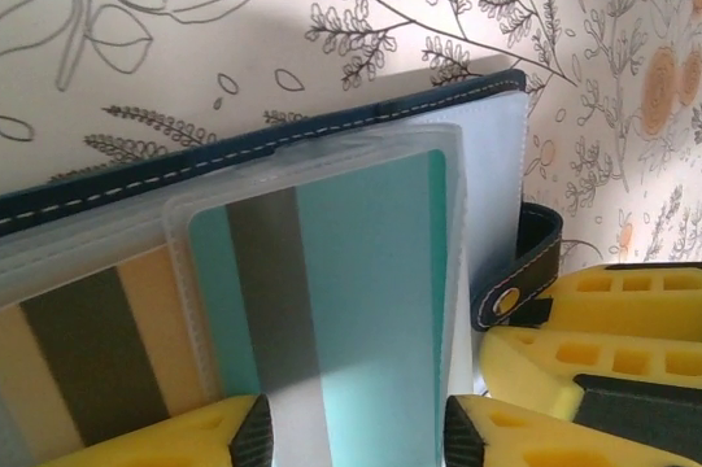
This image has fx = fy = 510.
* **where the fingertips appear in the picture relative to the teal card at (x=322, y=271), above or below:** below
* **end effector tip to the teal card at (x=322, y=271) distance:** 3 cm
